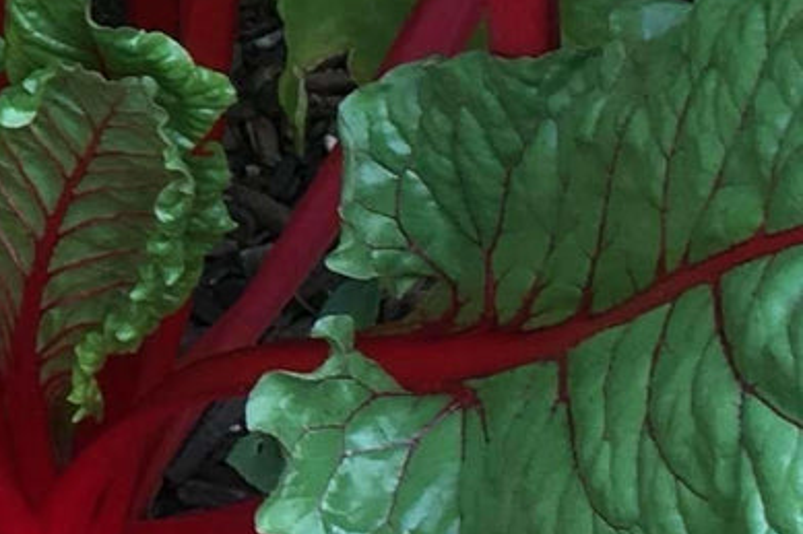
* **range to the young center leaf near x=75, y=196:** 0.715 meters.
